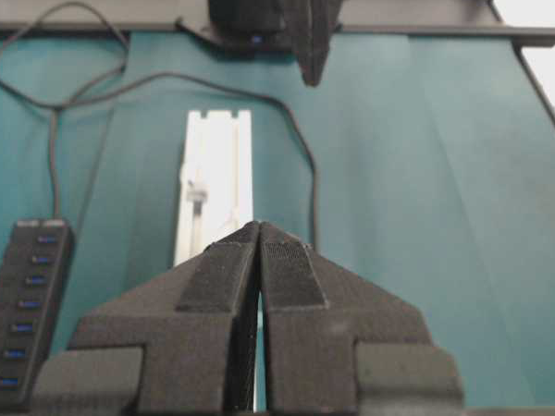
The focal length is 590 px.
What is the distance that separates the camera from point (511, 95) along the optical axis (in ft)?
2.15

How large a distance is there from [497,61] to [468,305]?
0.37m

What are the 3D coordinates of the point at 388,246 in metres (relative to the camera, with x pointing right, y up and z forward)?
(0.093, -0.032, 0.497)

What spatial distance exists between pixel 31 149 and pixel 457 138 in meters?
0.42

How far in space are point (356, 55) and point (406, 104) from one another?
104mm

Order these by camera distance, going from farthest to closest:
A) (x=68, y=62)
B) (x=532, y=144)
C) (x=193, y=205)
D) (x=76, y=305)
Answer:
(x=68, y=62) > (x=532, y=144) > (x=193, y=205) > (x=76, y=305)

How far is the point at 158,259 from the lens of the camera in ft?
1.57

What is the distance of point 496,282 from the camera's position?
1.559ft

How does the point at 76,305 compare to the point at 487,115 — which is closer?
the point at 76,305

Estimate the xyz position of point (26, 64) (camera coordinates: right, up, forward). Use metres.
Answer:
(-0.288, 0.165, 0.672)

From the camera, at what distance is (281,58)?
2.252 ft

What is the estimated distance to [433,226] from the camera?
51.4cm

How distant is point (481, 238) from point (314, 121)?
206mm

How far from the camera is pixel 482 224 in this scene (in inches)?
20.42

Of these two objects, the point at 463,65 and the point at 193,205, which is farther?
the point at 463,65

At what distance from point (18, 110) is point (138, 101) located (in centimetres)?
12.4

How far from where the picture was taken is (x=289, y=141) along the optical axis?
585 mm

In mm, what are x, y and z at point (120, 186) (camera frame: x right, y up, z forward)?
(-143, 20, 536)

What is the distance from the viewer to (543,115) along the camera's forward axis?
2.069 ft

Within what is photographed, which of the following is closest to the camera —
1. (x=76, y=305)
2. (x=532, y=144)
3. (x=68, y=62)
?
(x=76, y=305)

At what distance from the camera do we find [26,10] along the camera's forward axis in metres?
0.75

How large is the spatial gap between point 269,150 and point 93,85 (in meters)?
0.22

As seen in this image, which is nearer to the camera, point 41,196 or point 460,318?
point 460,318
